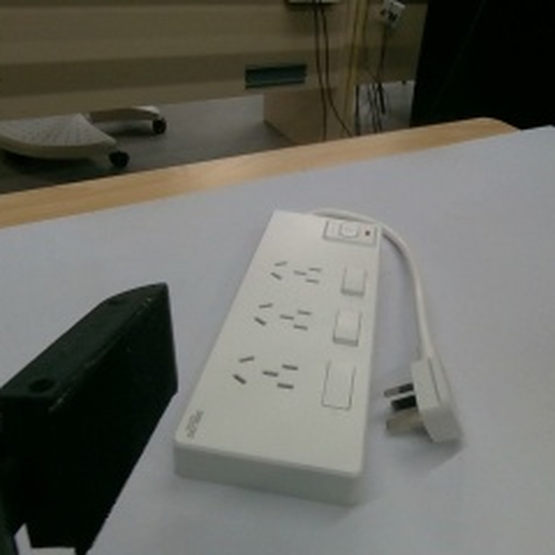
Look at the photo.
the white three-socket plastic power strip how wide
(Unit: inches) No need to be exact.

In reality, the white three-socket plastic power strip is 3 inches wide.

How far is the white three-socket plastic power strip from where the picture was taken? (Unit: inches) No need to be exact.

Seen from the camera, the white three-socket plastic power strip lies at a depth of 11 inches.

